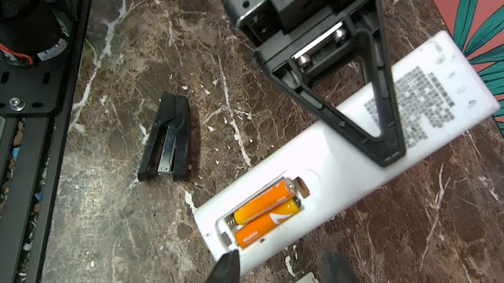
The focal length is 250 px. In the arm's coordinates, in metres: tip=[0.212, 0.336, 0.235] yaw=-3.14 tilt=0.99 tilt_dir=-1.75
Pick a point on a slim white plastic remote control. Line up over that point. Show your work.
Slim white plastic remote control: pixel (335, 165)
Where the gripper would land: (246, 267)
Offset right in the image ≈ 0.040 m
Offset up in the image ≈ 0.047 m
Image right, in the arm's axes = (cos(yaw), sin(yaw)) = (cos(-3.14), sin(-3.14)) = (-1.000, -0.002)
Image up, in the arm's axes = (-sin(yaw), cos(yaw)) = (0.002, -1.000)
Move = offset right * image right + offset up * image up = 0.040 * (-1.000, -0.002) + 0.047 * (0.002, -1.000) = (-0.040, -0.047) m
New position = tip + move = (0.212, 0.336) + (-0.040, -0.047) = (0.172, 0.289) m
Length of the move = sqrt((-0.040)^2 + (-0.047)^2) = 0.062 m
Lined up before moving (within 0.02 m)? 0.062 >= 0.02, so no
